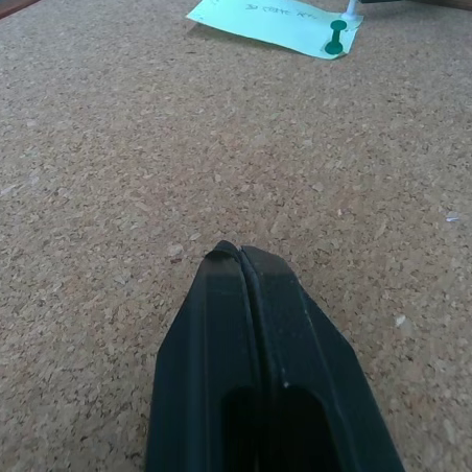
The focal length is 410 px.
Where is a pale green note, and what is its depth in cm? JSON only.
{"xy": [242, 12], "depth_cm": 20.7}
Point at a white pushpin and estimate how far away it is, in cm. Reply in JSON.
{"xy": [352, 7], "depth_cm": 20.3}
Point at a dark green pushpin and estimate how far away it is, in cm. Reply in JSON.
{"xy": [333, 48], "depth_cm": 18.0}
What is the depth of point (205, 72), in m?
0.176
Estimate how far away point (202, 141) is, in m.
0.144
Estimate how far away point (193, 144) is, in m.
0.144
